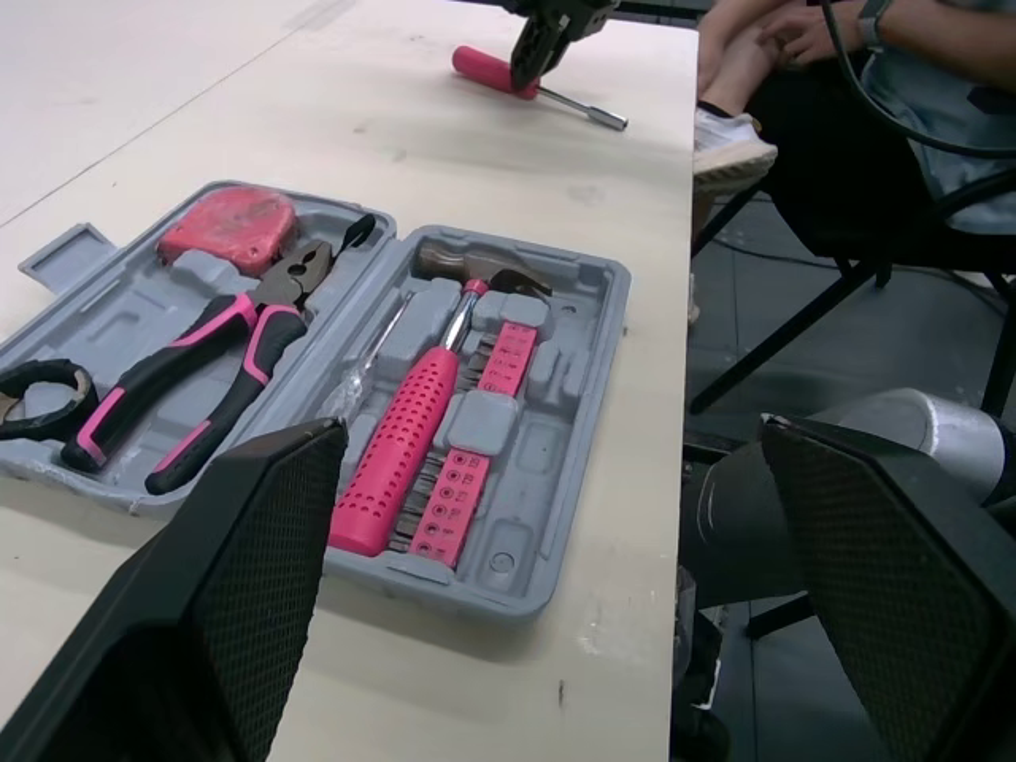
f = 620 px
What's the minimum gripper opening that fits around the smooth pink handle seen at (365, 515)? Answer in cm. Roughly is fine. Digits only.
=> 2
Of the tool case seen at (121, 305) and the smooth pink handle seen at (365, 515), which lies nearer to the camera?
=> smooth pink handle
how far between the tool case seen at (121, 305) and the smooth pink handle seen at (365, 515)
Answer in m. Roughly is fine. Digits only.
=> 0.17
